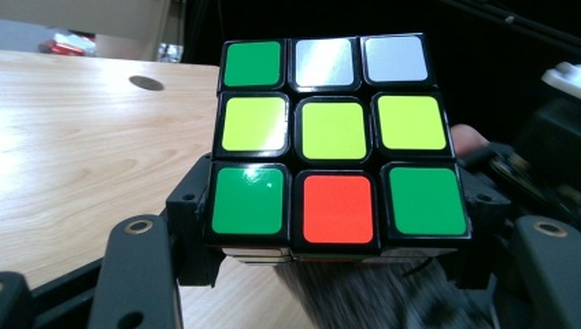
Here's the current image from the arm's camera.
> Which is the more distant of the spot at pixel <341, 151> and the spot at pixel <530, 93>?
the spot at pixel <530, 93>
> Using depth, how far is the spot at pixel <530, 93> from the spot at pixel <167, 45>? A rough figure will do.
183 cm
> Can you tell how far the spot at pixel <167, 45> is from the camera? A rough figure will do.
182 cm
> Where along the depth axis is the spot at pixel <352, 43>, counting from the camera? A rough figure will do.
8 cm
